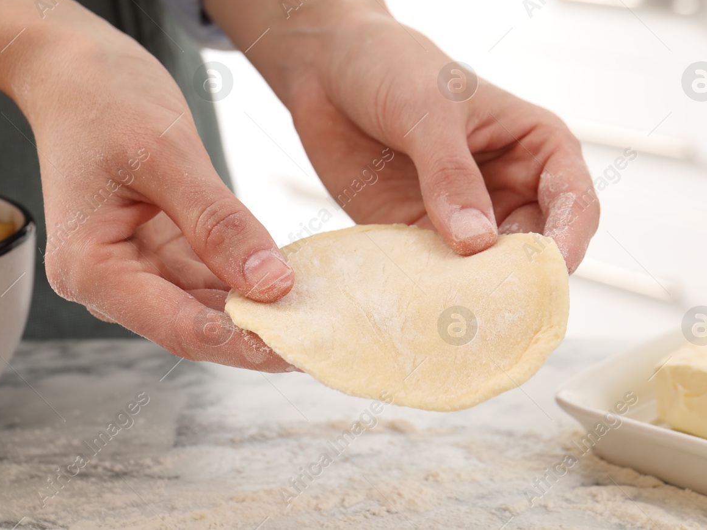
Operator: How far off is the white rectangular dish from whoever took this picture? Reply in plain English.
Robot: The depth is 446 mm.
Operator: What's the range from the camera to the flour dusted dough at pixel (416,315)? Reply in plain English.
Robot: The depth is 456 mm.
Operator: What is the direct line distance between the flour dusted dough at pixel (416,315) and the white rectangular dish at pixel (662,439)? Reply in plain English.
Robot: They're about 91 mm apart.
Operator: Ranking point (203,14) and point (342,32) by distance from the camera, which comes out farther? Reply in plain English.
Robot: Point (203,14) is further.
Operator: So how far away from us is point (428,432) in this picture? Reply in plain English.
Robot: Depth: 500 mm.
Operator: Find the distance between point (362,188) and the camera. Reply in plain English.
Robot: The depth is 568 mm.
